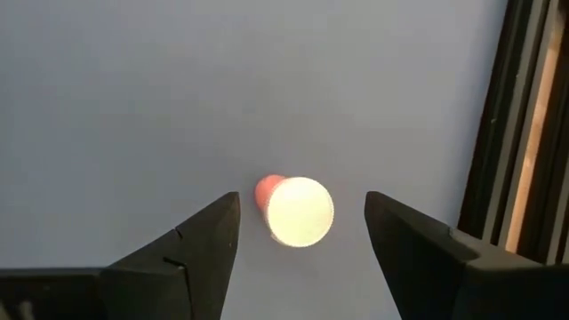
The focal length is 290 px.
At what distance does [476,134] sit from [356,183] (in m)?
0.099

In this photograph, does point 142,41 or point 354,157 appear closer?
point 142,41

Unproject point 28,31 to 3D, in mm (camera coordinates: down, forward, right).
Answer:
(-64, 145, -129)

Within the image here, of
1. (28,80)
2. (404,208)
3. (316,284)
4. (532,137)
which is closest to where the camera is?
(404,208)

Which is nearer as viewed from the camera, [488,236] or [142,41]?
[142,41]

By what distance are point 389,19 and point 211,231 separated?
0.188m

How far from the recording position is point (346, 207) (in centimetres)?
18.5

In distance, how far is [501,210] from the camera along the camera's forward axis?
0.194m

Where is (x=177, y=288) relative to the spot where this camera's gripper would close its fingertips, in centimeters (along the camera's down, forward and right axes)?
(0.6, -5.6, -3.0)

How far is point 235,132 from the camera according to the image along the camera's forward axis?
0.170 metres

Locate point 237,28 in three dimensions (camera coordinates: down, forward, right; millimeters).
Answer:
(-77, 170, -27)

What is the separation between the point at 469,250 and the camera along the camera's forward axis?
0.212 ft

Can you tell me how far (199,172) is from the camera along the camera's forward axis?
166 millimetres

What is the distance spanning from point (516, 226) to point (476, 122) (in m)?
0.078

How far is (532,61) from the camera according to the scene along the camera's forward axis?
20.0 cm

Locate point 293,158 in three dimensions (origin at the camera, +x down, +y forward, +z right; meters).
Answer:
(0.000, 0.178, 0.006)

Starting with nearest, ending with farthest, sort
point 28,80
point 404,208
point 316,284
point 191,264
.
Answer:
point 191,264 < point 404,208 < point 28,80 < point 316,284

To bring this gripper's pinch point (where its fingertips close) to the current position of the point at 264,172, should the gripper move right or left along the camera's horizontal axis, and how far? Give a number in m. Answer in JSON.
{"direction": "left", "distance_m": 0.022}

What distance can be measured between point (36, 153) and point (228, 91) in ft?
0.338

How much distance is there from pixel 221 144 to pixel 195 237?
0.105 m

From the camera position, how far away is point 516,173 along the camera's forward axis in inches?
7.72

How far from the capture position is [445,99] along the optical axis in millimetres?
201

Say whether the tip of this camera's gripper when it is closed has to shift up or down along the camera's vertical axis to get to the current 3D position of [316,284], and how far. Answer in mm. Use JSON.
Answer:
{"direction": "down", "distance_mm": 61}

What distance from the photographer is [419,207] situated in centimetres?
19.7

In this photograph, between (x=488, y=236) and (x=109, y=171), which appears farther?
(x=488, y=236)

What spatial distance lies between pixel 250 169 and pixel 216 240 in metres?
0.099

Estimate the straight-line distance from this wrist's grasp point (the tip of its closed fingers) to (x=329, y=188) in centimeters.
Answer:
7.6
